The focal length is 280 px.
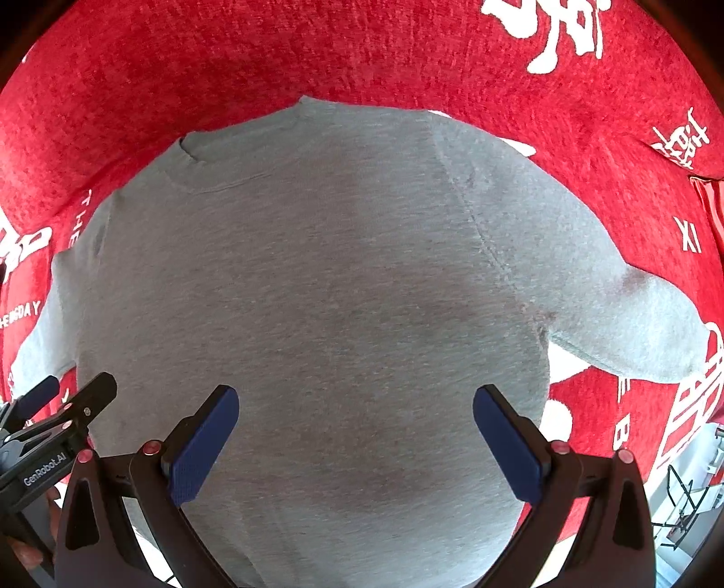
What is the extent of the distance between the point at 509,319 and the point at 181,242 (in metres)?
0.268

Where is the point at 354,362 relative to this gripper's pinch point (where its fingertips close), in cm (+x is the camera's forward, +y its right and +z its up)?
(5.4, -0.2, -0.1)

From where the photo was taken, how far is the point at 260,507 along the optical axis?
173 millimetres

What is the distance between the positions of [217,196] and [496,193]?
0.237 metres

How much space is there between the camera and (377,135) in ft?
0.683

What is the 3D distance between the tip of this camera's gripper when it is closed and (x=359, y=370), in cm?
5.4

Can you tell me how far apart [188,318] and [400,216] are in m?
0.181

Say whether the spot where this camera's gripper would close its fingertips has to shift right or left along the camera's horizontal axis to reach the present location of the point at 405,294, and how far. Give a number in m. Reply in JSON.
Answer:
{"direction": "right", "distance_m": 0.033}

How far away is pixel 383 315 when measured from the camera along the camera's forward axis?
18.8 cm

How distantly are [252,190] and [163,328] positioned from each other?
136mm

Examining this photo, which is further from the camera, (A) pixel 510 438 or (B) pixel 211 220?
(B) pixel 211 220

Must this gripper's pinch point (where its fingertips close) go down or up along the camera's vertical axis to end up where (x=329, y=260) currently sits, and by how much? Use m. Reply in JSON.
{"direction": "up", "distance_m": 0.069}

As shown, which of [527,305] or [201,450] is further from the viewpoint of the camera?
[527,305]

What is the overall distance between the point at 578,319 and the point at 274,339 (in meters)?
0.248

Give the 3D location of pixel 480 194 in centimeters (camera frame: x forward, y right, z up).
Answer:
(19.9, 10.2, 9.2)

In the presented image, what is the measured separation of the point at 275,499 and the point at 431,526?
0.126m

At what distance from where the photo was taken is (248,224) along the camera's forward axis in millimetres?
203

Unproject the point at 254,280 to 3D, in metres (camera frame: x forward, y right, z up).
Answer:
(0.195, -0.074, 0.019)

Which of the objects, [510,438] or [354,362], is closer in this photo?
[510,438]

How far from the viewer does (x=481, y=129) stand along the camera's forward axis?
0.669ft

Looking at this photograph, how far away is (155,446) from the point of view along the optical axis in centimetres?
6.1

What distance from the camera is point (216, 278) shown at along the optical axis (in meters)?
0.195

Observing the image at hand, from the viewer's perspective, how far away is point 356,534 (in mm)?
169

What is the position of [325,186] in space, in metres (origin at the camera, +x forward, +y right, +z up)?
(0.206, -0.024, 0.095)

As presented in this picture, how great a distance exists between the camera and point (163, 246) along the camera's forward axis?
0.197 m
